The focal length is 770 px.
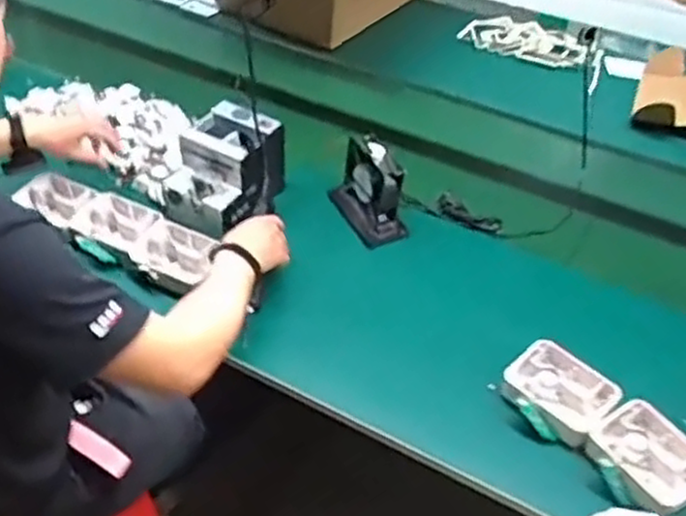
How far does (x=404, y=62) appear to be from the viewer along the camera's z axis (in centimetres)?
183.7

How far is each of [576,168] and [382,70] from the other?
0.62 m

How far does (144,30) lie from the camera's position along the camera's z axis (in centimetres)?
186.6

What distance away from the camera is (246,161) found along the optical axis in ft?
4.02

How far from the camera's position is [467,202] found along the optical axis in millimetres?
1319

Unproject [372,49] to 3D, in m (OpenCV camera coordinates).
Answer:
(0.068, -0.484, 1.806)

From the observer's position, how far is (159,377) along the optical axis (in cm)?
84.8

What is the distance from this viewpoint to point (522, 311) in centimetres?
127.5

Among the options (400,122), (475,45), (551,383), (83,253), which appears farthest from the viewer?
(475,45)

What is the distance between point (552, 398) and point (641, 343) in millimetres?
202

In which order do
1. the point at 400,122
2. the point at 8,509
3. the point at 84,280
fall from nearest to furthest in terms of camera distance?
1. the point at 84,280
2. the point at 8,509
3. the point at 400,122

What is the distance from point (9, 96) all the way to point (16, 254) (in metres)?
0.81

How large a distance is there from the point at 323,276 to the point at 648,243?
1.929ft

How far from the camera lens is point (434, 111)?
159.8 centimetres

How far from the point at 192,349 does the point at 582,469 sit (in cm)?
51.6

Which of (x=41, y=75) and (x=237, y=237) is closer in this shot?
(x=237, y=237)

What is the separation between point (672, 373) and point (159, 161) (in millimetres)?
892

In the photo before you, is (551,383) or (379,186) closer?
(551,383)

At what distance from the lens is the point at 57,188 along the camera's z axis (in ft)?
4.20

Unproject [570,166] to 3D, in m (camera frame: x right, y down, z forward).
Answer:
(0.406, -0.165, 1.409)

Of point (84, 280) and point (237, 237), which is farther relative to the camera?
point (237, 237)

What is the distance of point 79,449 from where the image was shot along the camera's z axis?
1035mm

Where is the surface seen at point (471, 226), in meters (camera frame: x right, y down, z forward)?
(0.217, -0.054, 1.328)
